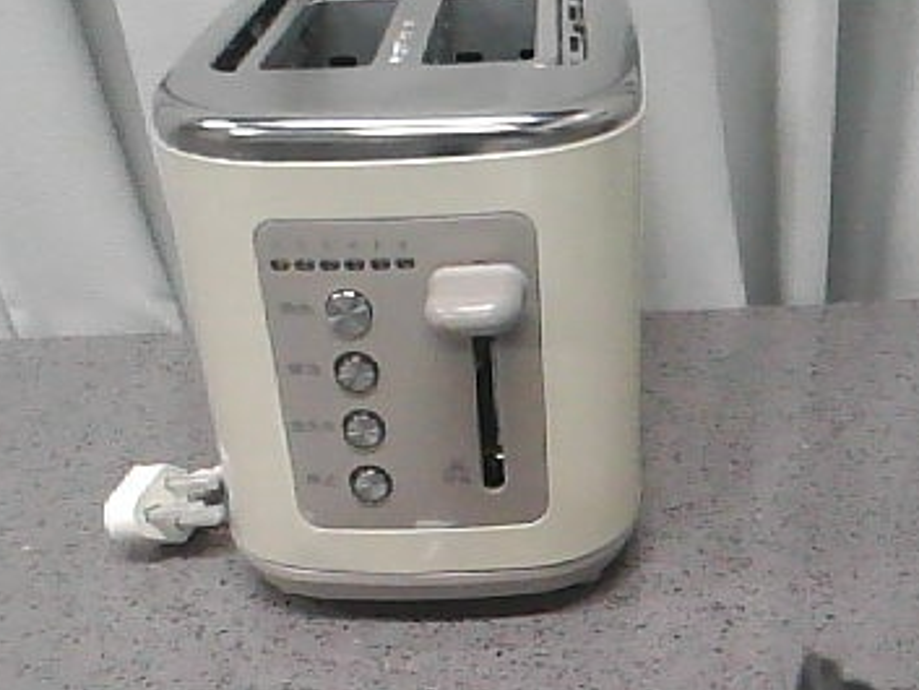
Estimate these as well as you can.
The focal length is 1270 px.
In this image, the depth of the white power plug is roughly 0.484m.
